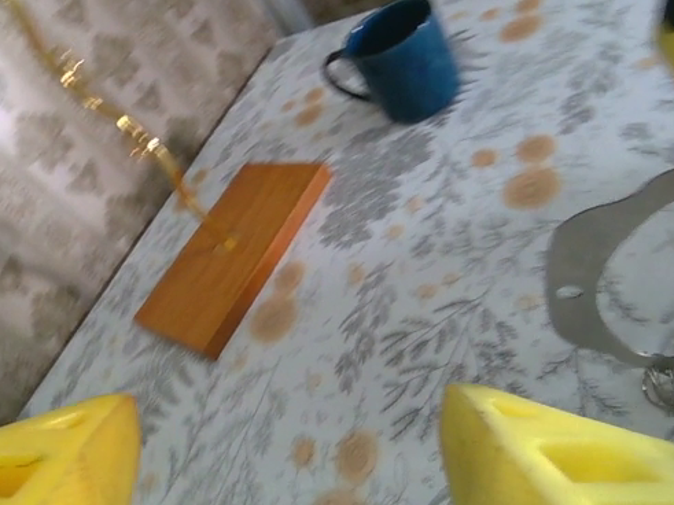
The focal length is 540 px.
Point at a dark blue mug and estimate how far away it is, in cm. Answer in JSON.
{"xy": [398, 47], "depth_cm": 44.5}
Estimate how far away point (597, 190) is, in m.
0.351
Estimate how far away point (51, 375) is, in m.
0.567
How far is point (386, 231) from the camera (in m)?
0.435
